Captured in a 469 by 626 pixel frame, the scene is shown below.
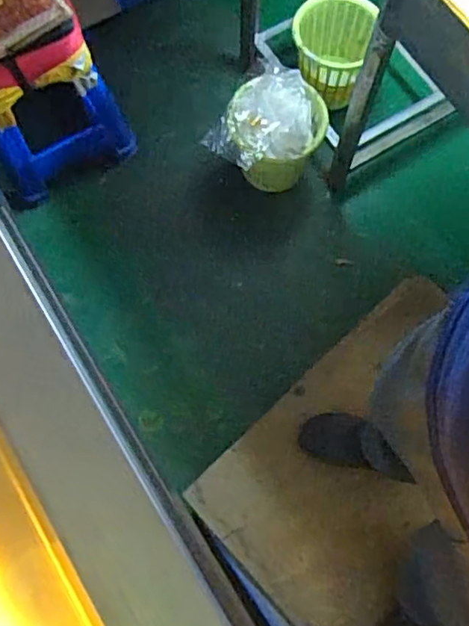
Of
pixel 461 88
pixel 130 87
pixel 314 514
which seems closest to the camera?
pixel 461 88

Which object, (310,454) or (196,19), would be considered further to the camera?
(196,19)

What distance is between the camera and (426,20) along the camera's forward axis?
38.75 inches

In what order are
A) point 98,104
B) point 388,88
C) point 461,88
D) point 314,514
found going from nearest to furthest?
1. point 461,88
2. point 314,514
3. point 98,104
4. point 388,88

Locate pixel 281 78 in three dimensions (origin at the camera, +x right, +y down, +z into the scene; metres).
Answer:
(0.122, -0.593, 1.424)

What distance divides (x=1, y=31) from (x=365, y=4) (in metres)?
0.966

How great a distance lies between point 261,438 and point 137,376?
347 mm

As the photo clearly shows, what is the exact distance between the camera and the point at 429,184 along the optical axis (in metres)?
1.626

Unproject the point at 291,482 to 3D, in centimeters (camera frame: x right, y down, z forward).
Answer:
(13.1, 38.6, 128.4)

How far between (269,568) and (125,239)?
3.088ft

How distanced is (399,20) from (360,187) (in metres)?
0.628

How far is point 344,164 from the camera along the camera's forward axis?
1.594 metres

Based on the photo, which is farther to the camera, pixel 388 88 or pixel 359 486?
pixel 388 88

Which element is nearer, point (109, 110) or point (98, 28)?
point (109, 110)

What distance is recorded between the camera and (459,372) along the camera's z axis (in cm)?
47.8

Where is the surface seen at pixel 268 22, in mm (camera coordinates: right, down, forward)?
(101, -843, 1634)

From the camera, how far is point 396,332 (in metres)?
1.382

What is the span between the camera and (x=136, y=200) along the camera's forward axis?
5.317 feet

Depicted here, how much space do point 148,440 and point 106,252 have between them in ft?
1.820

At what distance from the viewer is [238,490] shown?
1263mm

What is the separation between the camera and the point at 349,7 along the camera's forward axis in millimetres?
1550

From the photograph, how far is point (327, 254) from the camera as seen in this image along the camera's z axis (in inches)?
65.43

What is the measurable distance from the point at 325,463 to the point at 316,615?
1.012 feet
